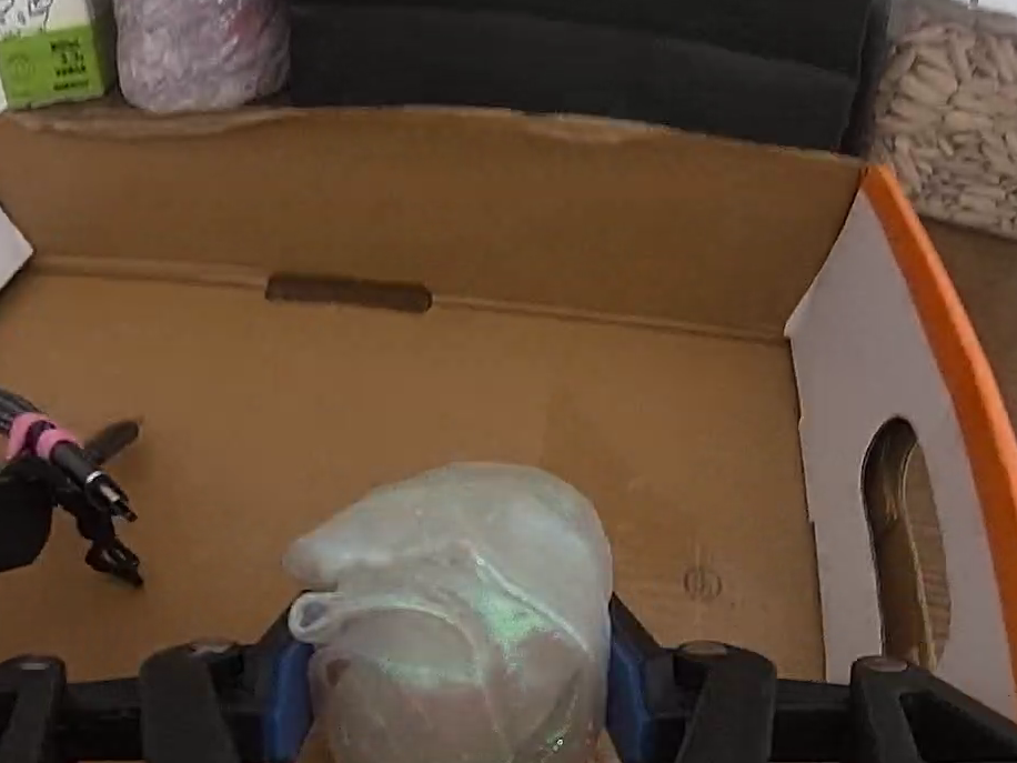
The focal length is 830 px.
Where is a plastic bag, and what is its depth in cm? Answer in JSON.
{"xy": [454, 608], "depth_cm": 11.4}
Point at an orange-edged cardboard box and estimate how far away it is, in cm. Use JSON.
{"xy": [725, 337], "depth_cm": 26.1}
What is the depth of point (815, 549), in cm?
20.3
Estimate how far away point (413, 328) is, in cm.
26.5
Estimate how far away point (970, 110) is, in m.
0.289
